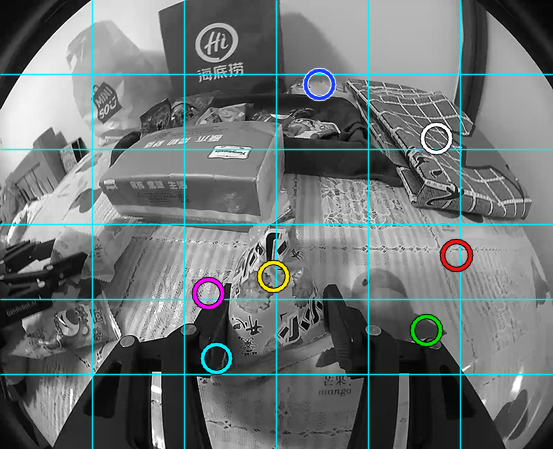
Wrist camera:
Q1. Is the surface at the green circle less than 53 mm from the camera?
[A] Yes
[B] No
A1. B

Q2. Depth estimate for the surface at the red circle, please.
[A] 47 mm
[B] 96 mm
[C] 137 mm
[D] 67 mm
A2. C

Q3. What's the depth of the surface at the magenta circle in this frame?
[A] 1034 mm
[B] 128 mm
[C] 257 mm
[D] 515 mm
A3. B

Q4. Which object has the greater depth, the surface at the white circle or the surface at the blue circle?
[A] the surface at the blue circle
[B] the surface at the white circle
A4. A

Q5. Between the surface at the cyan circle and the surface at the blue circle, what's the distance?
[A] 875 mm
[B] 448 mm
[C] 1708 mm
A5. B

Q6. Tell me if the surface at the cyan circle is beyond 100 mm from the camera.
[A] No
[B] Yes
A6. A

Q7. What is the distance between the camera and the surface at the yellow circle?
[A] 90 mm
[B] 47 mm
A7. A

